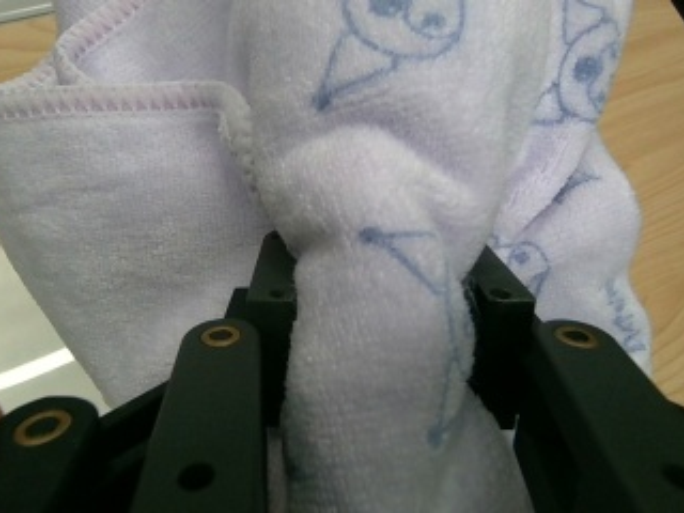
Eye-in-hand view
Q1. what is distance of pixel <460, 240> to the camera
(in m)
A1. Approx. 0.084m

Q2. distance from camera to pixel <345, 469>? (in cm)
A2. Approx. 7.3cm

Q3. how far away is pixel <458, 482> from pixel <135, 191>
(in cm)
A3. Approx. 8.6cm

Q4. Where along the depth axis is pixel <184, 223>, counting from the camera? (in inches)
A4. Approx. 4.1in

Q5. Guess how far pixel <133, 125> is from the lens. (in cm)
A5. Approx. 9.8cm

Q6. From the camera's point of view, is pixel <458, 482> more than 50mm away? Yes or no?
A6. Yes

